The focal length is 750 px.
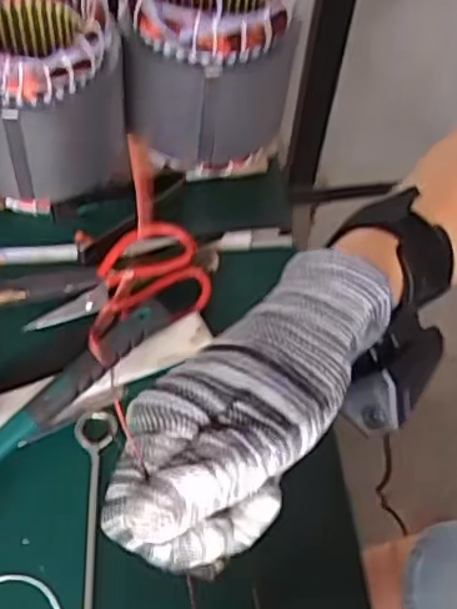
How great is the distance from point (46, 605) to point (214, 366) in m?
0.333

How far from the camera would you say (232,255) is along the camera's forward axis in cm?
70.1

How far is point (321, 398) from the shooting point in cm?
26.8

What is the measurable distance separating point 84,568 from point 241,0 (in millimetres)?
504

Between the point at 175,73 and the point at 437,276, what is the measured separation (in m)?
0.366

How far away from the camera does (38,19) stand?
660 millimetres

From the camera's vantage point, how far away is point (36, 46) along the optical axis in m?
0.687

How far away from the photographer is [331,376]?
27.2cm

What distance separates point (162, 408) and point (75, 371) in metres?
0.341

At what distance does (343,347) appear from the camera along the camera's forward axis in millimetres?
279

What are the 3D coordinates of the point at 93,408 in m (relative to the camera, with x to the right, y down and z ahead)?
(-0.109, 0.085, 0.593)

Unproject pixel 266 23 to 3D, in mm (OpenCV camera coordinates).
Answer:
(28, -219, 634)

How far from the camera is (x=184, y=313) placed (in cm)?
63.1

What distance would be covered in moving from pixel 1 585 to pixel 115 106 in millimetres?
408

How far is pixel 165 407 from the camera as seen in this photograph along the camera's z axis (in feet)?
0.839

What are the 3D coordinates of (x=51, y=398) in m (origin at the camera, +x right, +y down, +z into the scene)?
(-0.137, 0.074, 0.569)

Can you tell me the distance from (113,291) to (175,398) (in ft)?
1.293

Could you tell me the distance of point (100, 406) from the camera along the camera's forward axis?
597 millimetres
